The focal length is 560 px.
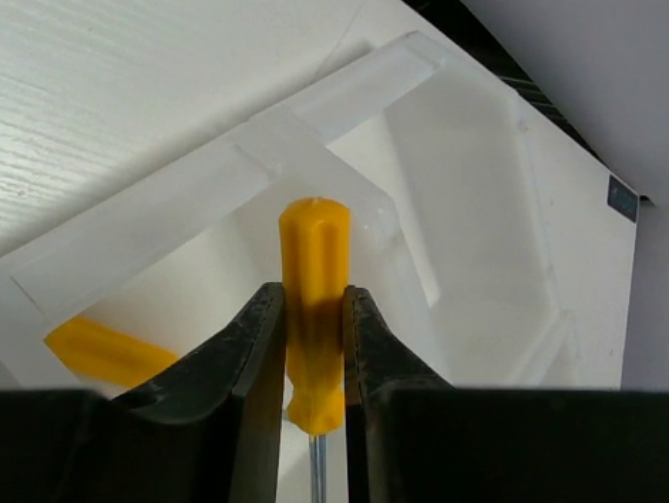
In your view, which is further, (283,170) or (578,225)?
(578,225)

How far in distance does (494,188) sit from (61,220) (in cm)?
21.2

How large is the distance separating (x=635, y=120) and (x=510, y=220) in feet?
0.94

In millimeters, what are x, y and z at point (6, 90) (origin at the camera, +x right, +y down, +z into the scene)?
(-110, -54, 185)

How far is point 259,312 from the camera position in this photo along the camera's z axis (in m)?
0.12

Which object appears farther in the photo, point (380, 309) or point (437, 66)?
point (437, 66)

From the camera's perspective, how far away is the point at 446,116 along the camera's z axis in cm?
29.2

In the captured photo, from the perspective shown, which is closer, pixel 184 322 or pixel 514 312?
pixel 184 322

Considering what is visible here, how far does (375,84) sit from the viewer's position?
255 mm

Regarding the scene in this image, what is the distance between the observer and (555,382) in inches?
13.57

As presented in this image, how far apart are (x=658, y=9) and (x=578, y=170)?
20.8cm

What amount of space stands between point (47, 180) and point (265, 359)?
5.58 inches

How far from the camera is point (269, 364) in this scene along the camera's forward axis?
0.10 meters

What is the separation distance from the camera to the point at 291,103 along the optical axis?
232 millimetres

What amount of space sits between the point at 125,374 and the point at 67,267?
0.06m

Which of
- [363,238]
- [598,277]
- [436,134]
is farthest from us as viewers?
[598,277]

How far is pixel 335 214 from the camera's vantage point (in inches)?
5.11

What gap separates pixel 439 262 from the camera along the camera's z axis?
35.4 centimetres

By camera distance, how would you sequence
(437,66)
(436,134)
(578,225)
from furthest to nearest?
(578,225) > (436,134) > (437,66)

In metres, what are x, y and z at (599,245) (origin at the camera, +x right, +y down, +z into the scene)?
(0.282, -0.006, 0.590)

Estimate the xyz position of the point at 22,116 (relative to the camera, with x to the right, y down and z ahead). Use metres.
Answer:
(-0.107, -0.046, 0.189)

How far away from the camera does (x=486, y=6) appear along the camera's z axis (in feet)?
1.27

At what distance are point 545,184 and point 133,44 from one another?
0.38 m
